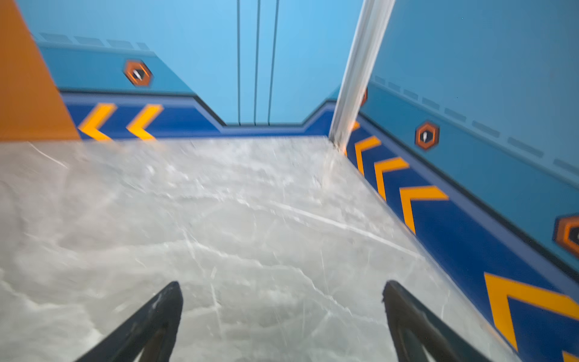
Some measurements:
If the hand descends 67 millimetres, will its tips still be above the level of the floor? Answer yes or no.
yes

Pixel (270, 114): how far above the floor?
39 millimetres

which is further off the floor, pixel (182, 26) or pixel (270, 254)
pixel (182, 26)

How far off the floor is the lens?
230 millimetres

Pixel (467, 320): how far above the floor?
0 millimetres

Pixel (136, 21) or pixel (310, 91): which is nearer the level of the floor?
pixel (310, 91)

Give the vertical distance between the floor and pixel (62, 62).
121 millimetres

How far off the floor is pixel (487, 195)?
81 millimetres

